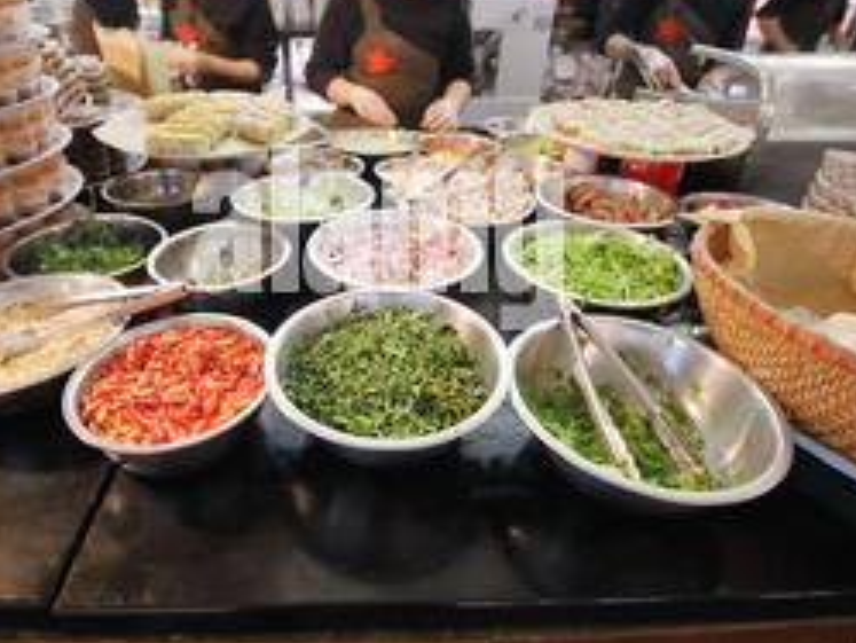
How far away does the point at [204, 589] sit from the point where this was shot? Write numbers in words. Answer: Twenty-four inches.
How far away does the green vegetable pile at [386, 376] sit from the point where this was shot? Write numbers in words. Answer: Twenty-nine inches.
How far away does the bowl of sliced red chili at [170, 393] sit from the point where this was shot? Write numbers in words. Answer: Twenty-eight inches.
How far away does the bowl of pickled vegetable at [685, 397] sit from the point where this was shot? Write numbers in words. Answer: Thirty inches.
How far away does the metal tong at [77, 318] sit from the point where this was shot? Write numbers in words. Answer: Thirty-two inches.
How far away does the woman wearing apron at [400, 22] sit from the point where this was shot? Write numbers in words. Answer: Sixty-nine inches.
